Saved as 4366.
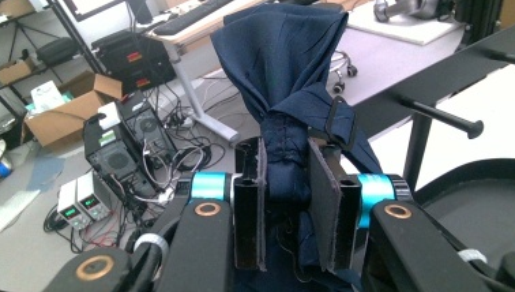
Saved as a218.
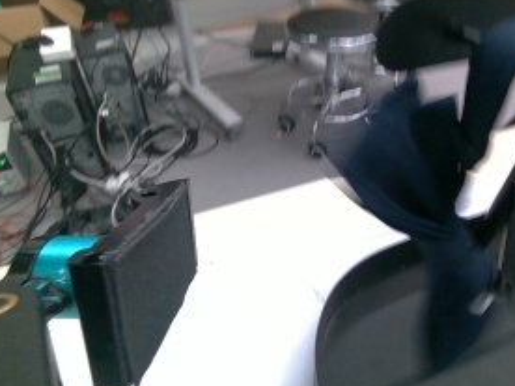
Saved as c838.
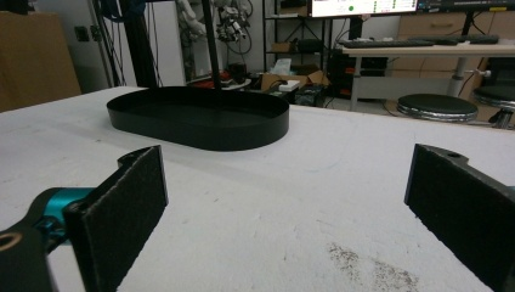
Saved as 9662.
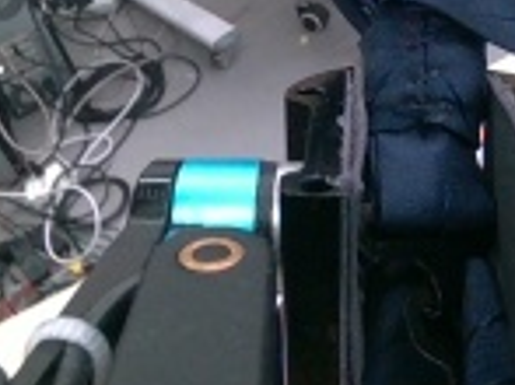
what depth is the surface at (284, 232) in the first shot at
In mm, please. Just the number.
93
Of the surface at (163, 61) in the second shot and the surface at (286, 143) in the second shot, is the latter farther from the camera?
no
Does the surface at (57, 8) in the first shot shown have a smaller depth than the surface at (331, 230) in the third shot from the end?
no
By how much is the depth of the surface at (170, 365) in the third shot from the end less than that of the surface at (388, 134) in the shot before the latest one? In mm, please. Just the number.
92
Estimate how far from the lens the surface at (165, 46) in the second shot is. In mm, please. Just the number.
2299
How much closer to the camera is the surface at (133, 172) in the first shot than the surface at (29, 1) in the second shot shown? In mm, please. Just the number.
772
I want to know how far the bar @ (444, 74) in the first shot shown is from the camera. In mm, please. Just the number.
164
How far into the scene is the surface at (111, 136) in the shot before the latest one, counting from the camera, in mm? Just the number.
355
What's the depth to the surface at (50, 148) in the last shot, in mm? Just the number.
1531
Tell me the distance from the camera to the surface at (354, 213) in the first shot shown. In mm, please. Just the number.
75
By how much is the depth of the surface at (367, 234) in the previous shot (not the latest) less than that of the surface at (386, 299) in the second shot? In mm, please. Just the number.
80
